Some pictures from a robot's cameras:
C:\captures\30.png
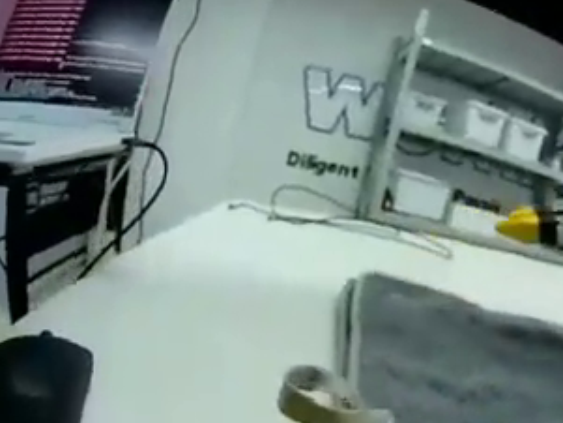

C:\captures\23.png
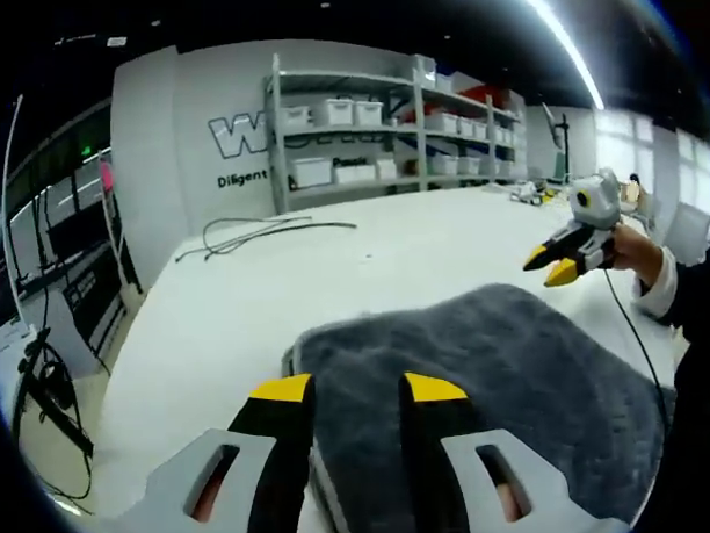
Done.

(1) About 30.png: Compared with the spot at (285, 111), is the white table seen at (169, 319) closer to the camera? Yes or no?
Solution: yes
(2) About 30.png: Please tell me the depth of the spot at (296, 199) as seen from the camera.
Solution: about 295.1 centimeters
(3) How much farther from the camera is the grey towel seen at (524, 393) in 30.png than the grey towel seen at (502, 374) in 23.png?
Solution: 3.7 centimeters
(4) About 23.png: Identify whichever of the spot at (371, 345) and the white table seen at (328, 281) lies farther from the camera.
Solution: the white table seen at (328, 281)
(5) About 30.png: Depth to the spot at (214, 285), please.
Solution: about 39.5 centimeters
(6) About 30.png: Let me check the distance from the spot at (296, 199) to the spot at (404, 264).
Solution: about 228.6 centimeters
